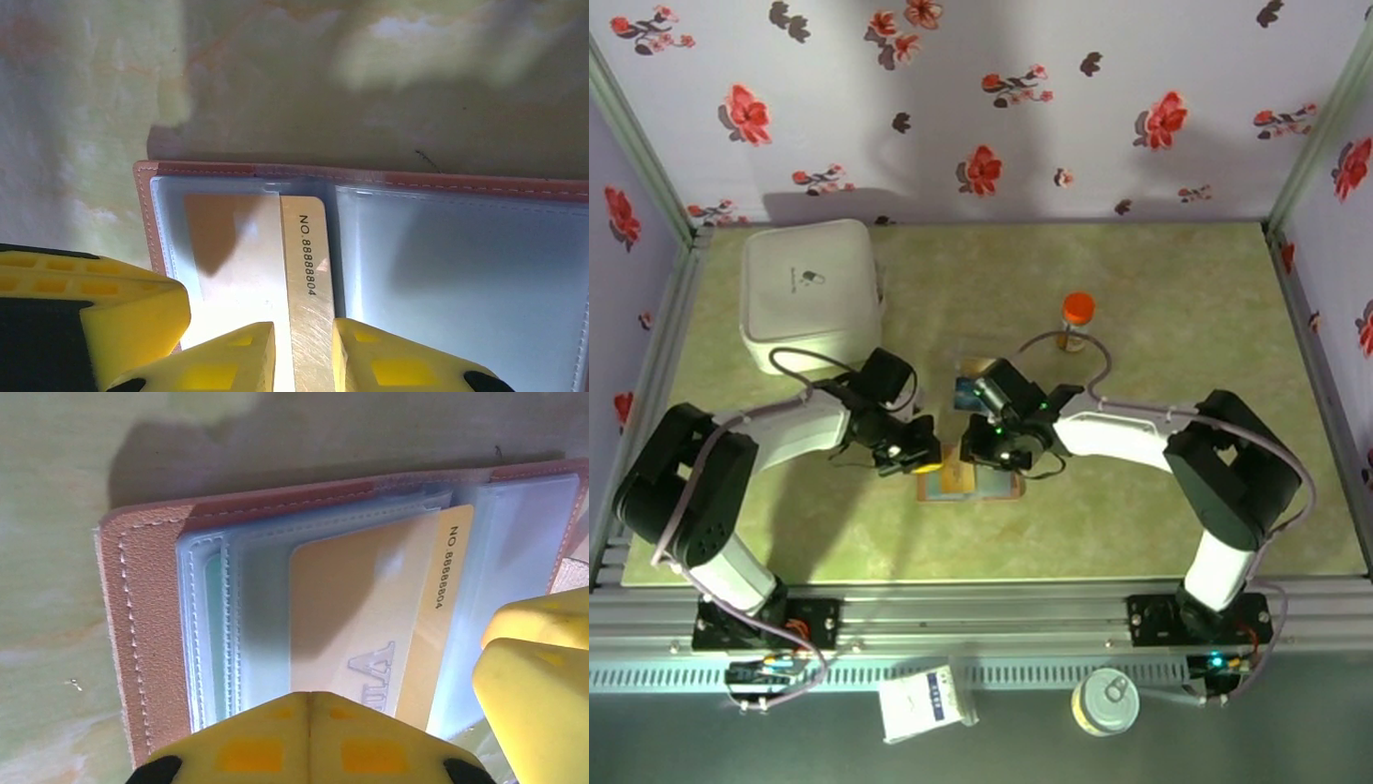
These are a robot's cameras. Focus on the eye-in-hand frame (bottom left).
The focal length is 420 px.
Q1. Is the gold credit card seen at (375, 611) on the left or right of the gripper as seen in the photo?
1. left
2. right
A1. 2

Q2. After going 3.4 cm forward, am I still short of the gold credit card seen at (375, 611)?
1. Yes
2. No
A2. 2

